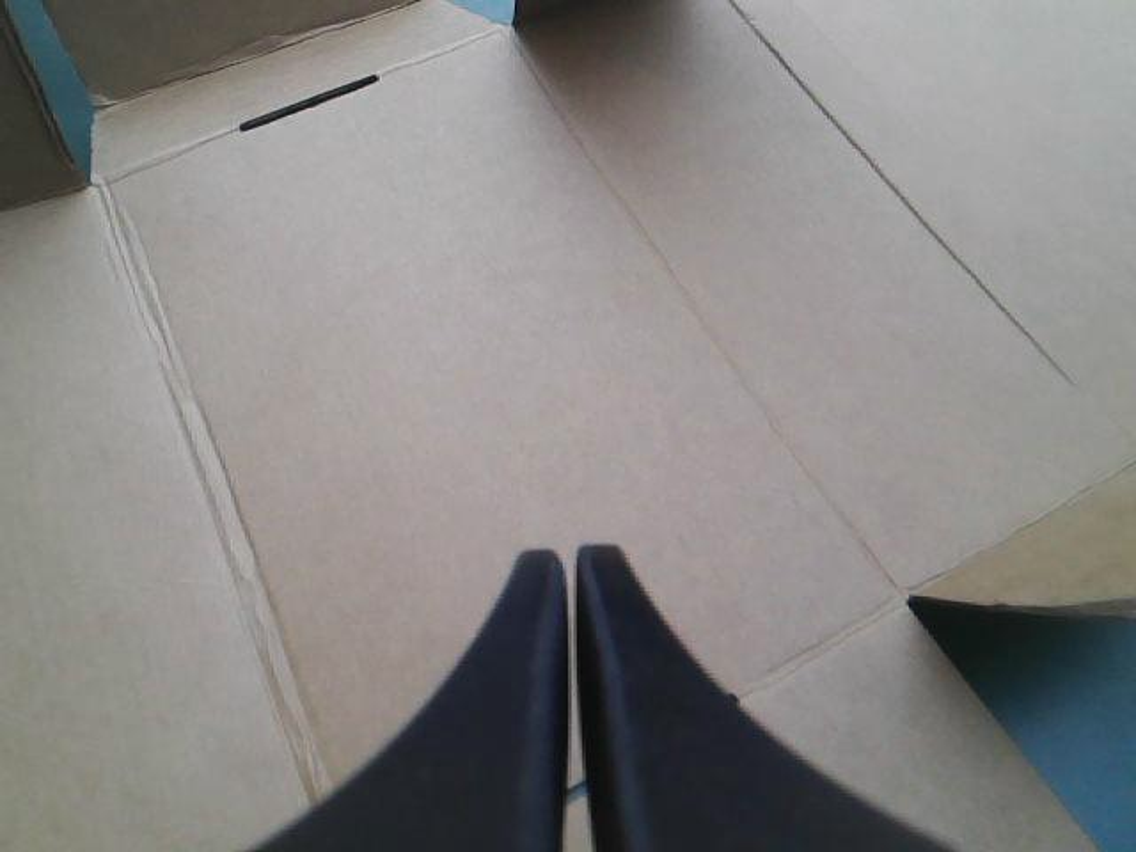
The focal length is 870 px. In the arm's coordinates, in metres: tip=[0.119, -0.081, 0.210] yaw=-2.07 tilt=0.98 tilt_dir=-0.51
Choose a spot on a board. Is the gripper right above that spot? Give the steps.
Board: at (535, 320)
Where the gripper would land: (568, 816)
Error right in the picture ≈ -0.008 m
Error up in the picture ≈ 0.174 m
Picture right, in the arm's axes = (cos(yaw), sin(yaw)) = (cos(-2.07), sin(-2.07)) = (-0.479, -0.878)
Picture up, in the arm's axes = (-sin(yaw), cos(yaw)) = (0.878, -0.479)
Move = error right × picture right + error up × picture up = -0.008 × (-0.479, -0.878) + 0.174 × (0.878, -0.479) = (0.157, -0.076) m
New position = tip + move = (0.119, -0.081) + (0.157, -0.076) = (0.276, -0.157) m
Distance to move = √(0.157² + (-0.076)²) = 0.174 m
Lined up (within 0.02 m)? 0.174 ≥ 0.02, so no
